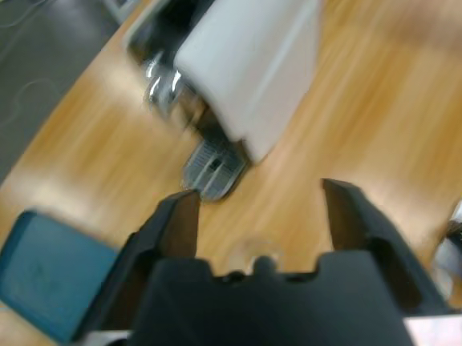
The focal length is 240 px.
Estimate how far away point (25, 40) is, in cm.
166.1
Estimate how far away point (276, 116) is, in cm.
33.0
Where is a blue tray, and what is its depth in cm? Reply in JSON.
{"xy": [54, 267], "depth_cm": 38.4}
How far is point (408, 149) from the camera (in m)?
0.354
